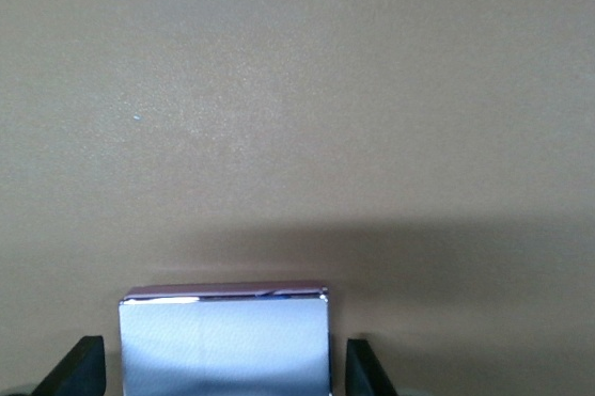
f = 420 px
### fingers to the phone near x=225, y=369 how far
approximately 2.0 centimetres

